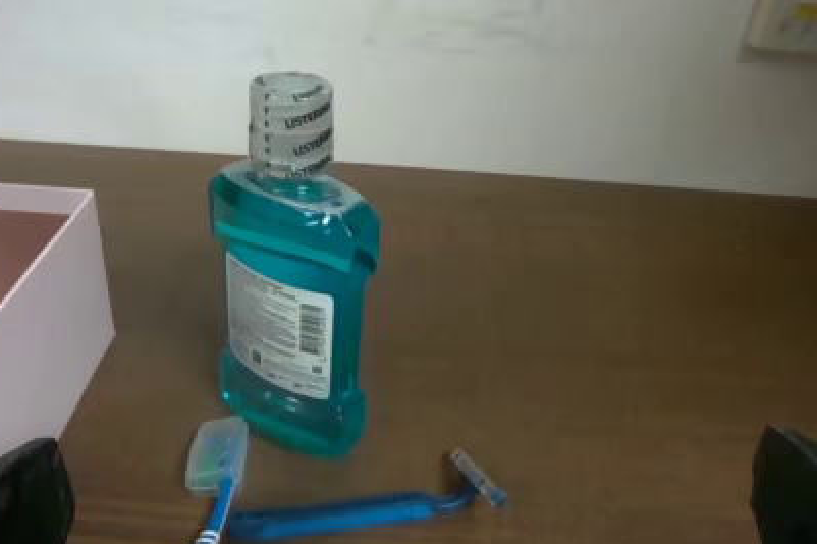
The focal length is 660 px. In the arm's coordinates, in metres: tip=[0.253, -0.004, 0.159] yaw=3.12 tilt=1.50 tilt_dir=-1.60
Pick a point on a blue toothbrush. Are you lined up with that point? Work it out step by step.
Blue toothbrush: at (219, 451)
Spot straight below the gripper: below the image
Gap right in the image ~ -0.062 m
Gap up in the image ~ 0.144 m
Image right, in the arm's axes = (cos(yaw), sin(yaw)) = (cos(3.12), sin(3.12)) = (-1.000, 0.022)
Image up, in the arm's axes = (-sin(yaw), cos(yaw)) = (-0.022, -1.000)
Move = gap right * image right + gap up * image up = -0.062 * (-1.000, 0.022) + 0.144 * (-0.022, -1.000) = (0.059, -0.145) m
Target = tip + move = (0.253, -0.004) + (0.059, -0.145) = (0.312, -0.149) m
Length of the move = sqrt(0.059**2 + (-0.145)**2) = 0.157 m
Lined up (within 0.02 m)? 0.157 >= 0.02, so no
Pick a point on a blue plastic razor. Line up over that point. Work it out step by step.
Blue plastic razor: at (263, 526)
Spot straight below the gripper: below the image
Gap right in the image ~ -0.036 m
Gap up in the image ~ 0.111 m
Image right, in the arm's axes = (cos(yaw), sin(yaw)) = (cos(3.12), sin(3.12)) = (-1.000, 0.022)
Image up, in the arm's axes = (-sin(yaw), cos(yaw)) = (-0.022, -1.000)
Move = gap right * image right + gap up * image up = -0.036 * (-1.000, 0.022) + 0.111 * (-0.022, -1.000) = (0.034, -0.112) m
Target = tip + move = (0.253, -0.004) + (0.034, -0.112) = (0.287, -0.116) m
Length of the move = sqrt(0.034**2 + (-0.112)**2) = 0.117 m
Lined up before the move (within 0.02 m)? 0.117 >= 0.02, so no
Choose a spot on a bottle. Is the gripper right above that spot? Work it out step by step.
Bottle: at (296, 225)
Spot straight below the gripper: below the image
Gap right in the image ~ -0.030 m
Gap up in the image ~ 0.155 m
Image right, in the arm's axes = (cos(yaw), sin(yaw)) = (cos(3.12), sin(3.12)) = (-1.000, 0.022)
Image up, in the arm's axes = (-sin(yaw), cos(yaw)) = (-0.022, -1.000)
Move = gap right * image right + gap up * image up = -0.030 * (-1.000, 0.022) + 0.155 * (-0.022, -1.000) = (0.027, -0.156) m
Target = tip + move = (0.253, -0.004) + (0.027, -0.156) = (0.280, -0.160) m
Length of the move = sqrt(0.027**2 + (-0.156)**2) = 0.158 m
Lined up (within 0.02 m)? 0.158 >= 0.02, so no
